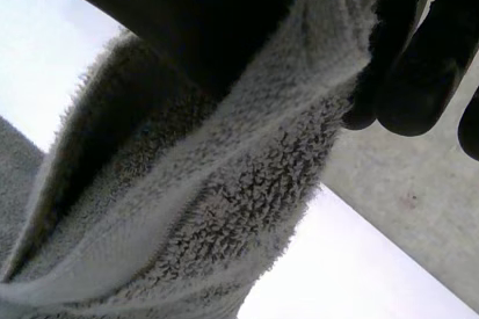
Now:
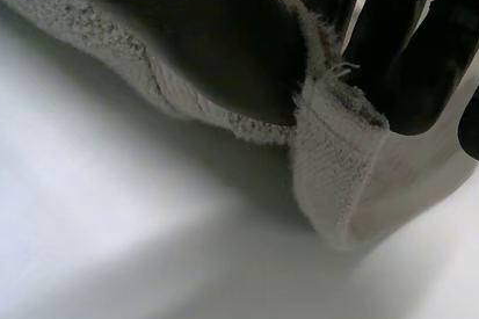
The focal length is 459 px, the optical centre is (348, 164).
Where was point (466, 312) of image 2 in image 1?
out of view
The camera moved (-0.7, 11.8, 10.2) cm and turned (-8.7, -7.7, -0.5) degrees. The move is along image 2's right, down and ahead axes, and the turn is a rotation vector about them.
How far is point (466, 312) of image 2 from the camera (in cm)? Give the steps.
Match in image 1: out of view, so can't triangulate
Depth by eye ≈ 31.5 cm
